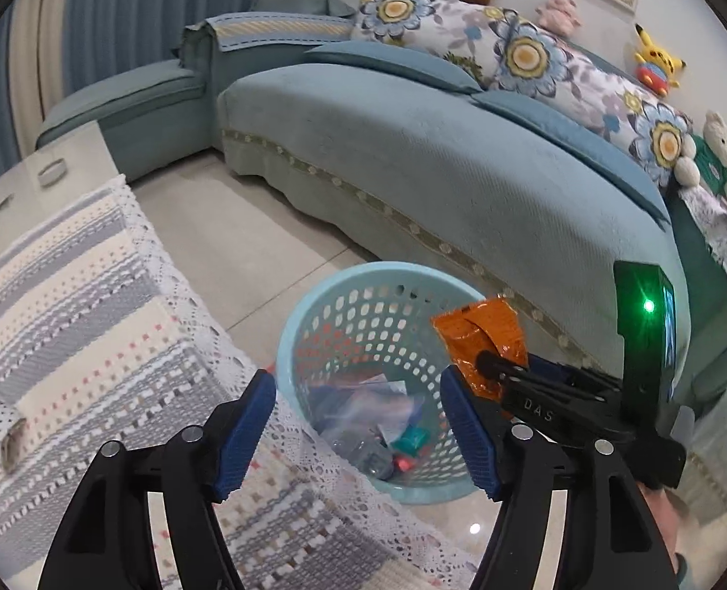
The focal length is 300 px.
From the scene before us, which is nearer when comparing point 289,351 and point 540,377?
point 540,377

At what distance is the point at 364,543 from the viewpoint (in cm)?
12.4

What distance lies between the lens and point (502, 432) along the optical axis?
74 mm

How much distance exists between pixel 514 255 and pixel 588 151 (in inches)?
17.45

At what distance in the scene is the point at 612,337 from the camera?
45.0cm

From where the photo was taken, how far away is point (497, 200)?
497 mm

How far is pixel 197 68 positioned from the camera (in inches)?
32.29

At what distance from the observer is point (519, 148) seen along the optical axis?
536 millimetres

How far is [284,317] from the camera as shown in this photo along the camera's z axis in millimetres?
692

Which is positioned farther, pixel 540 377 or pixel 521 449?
pixel 540 377

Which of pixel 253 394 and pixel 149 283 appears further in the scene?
pixel 149 283

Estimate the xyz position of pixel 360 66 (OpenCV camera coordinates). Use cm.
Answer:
(-0.7, -79.7, 84.0)

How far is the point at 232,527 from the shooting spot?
0.382 feet

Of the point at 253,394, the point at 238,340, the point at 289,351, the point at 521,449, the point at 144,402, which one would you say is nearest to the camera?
the point at 521,449

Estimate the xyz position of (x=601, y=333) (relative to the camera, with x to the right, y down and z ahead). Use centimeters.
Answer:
(47.7, 7.5, 46.6)

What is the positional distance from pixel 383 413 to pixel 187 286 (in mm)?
347

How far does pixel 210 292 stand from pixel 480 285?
0.643m

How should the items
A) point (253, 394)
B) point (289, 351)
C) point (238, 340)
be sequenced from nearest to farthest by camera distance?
1. point (253, 394)
2. point (289, 351)
3. point (238, 340)

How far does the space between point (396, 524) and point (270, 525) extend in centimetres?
6.9

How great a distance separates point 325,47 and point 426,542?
131.6cm

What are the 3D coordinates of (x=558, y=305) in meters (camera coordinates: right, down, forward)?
(0.389, 0.019, 0.514)

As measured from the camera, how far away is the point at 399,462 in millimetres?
404

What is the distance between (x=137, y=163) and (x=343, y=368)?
1.139m
